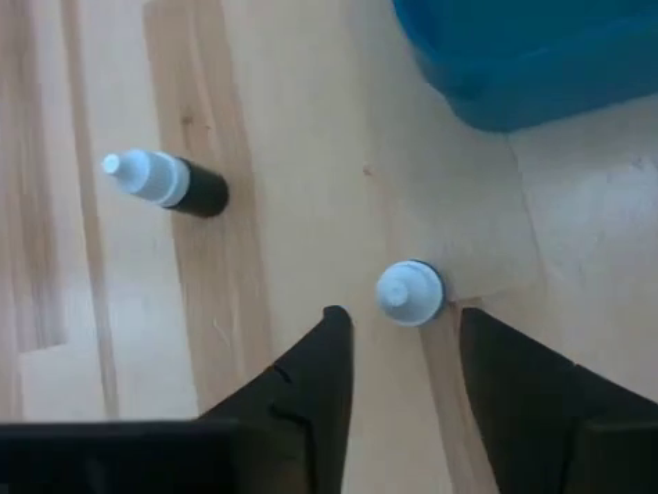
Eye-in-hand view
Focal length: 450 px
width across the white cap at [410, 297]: 1.8 cm
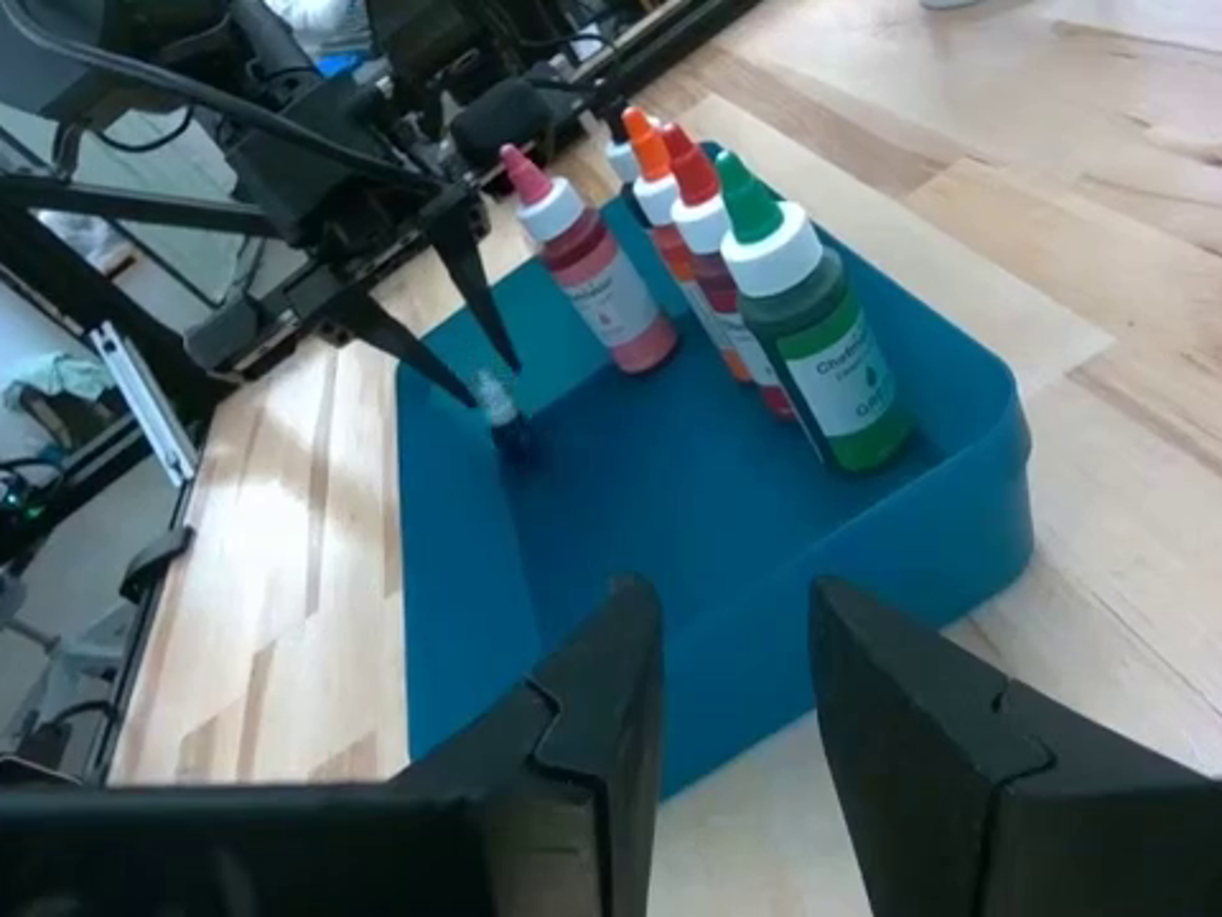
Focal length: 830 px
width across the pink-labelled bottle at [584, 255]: 3.2 cm
